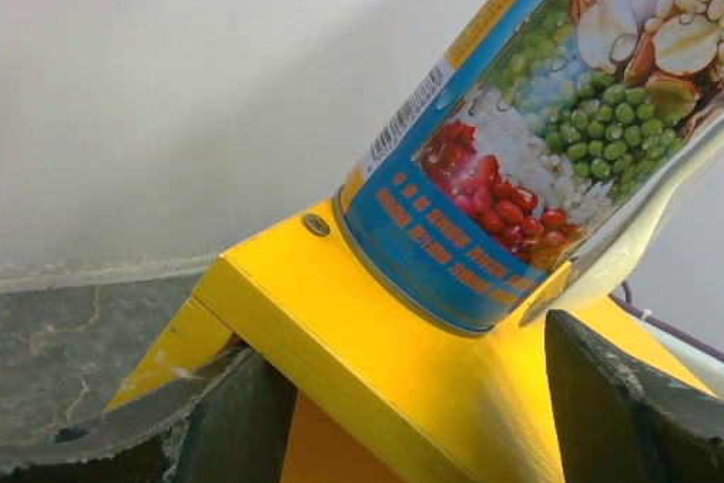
What's the approach distance from the fingertips to the tall can at (592, 97)?
=> 2.1 cm.
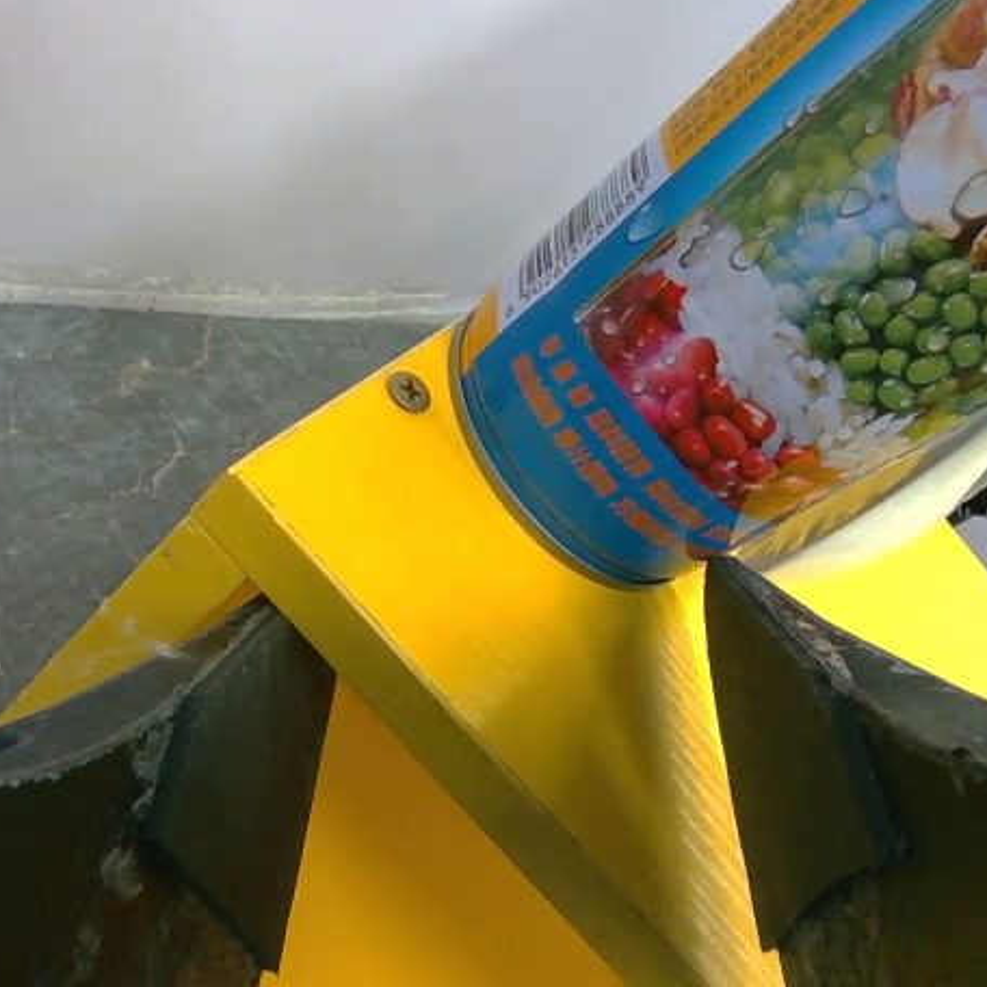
What's the approach distance from the fingertips to the tall can at (780, 295)?
=> 0.5 cm.
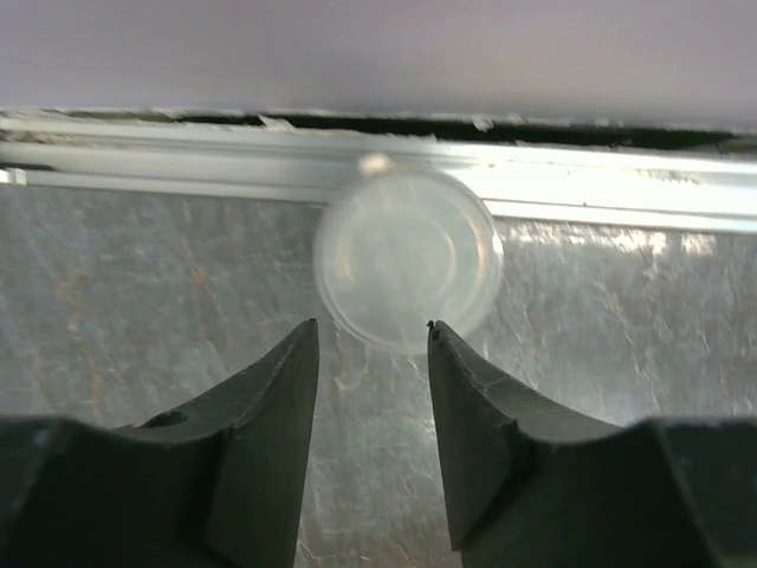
What's the approach distance from the fingertips to the pale-lidded can at (406, 257)?
=> 2.7 cm.
